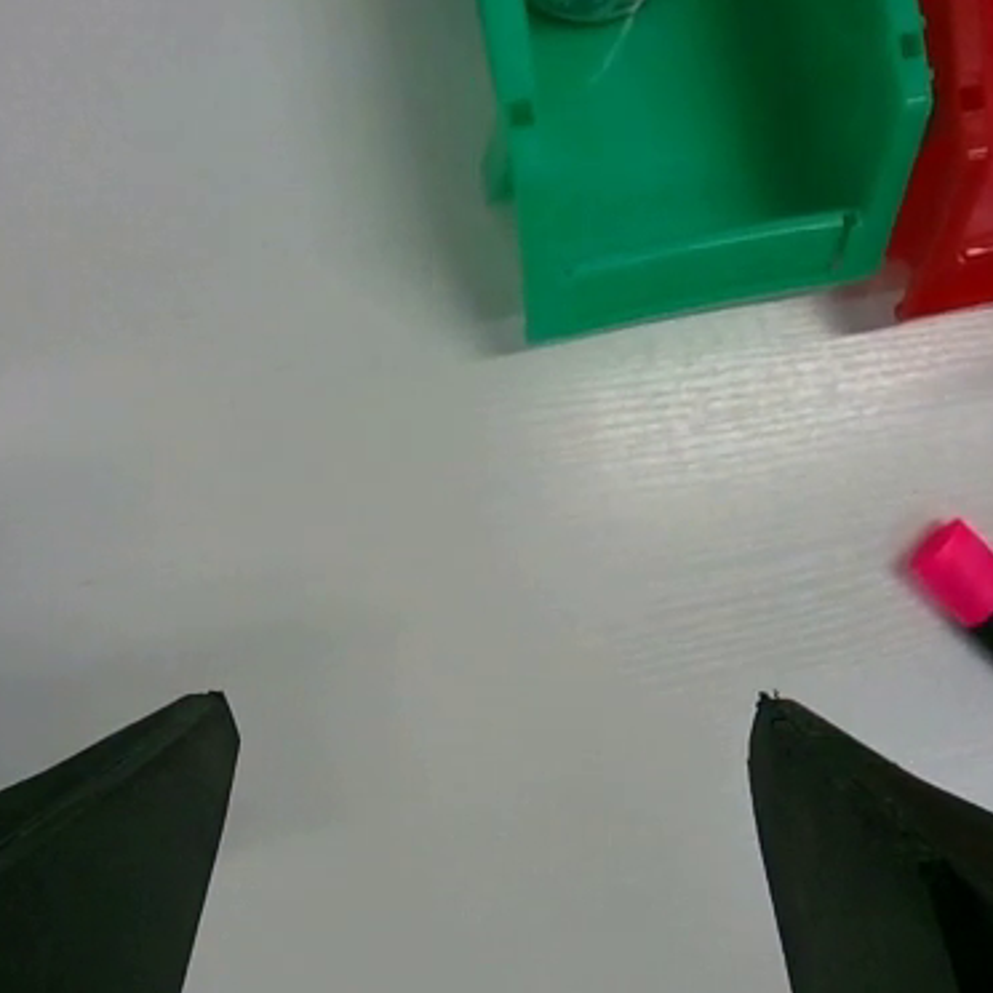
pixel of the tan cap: no tan cap in this image
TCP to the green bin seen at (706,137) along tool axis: 27.2 centimetres
